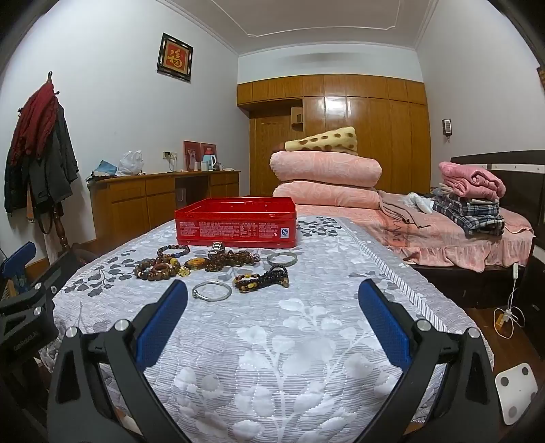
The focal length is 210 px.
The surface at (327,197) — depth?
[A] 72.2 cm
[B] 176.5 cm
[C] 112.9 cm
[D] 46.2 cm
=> [C] 112.9 cm
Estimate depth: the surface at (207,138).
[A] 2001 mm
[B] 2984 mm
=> [B] 2984 mm
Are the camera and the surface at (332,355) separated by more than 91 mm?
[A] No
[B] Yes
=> [B] Yes
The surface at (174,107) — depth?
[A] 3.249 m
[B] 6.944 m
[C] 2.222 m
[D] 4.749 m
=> [C] 2.222 m
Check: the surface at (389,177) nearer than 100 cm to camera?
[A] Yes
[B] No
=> [B] No
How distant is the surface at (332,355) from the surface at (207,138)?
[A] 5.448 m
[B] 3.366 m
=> [B] 3.366 m
